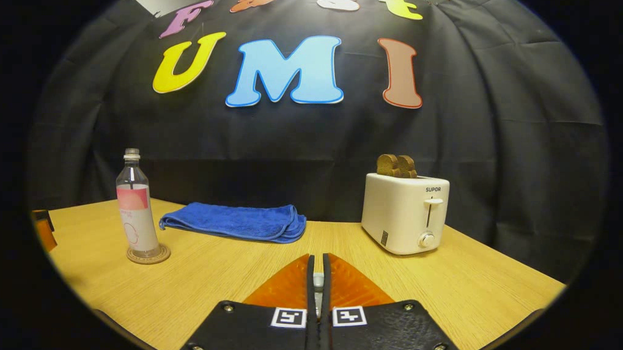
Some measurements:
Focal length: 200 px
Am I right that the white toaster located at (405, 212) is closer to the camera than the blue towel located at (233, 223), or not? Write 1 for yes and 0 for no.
1
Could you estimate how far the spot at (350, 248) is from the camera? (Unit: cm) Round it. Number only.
37
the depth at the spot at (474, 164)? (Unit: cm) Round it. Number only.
46
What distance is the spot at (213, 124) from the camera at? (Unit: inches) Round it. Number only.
20
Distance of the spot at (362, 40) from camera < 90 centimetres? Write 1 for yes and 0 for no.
1
